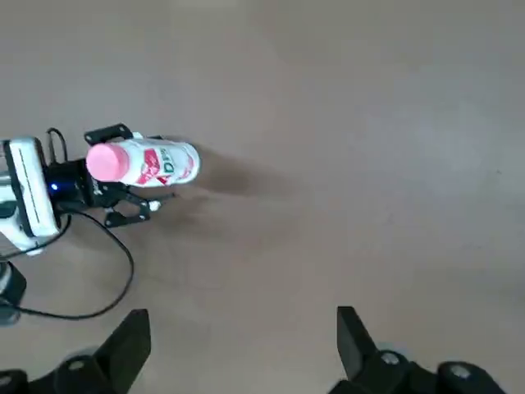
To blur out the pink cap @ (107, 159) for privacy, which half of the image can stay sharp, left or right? right
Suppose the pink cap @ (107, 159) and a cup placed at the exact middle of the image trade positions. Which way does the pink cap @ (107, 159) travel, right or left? right
